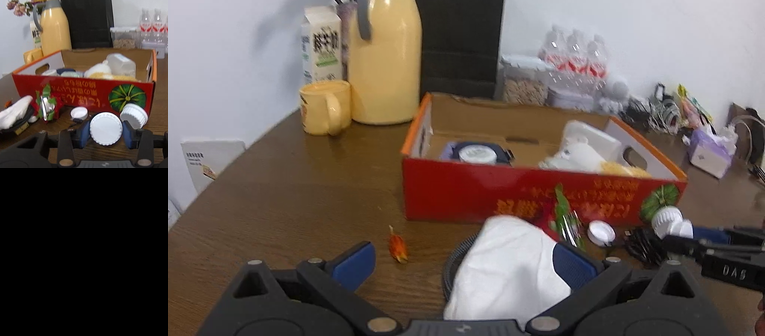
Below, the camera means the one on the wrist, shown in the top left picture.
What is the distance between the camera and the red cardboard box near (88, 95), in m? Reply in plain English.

The range from the camera to the red cardboard box near (88, 95) is 0.222 m.

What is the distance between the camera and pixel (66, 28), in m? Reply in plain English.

The range from the camera to pixel (66, 28) is 0.551 m.

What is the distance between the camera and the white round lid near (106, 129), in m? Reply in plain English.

The range from the camera to the white round lid near (106, 129) is 0.124 m.

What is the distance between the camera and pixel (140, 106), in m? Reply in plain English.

The range from the camera to pixel (140, 106) is 0.186 m.

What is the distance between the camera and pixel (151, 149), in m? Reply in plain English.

The range from the camera to pixel (151, 149) is 0.060 m.

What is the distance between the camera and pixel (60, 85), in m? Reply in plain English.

The range from the camera to pixel (60, 85) is 0.239 m.

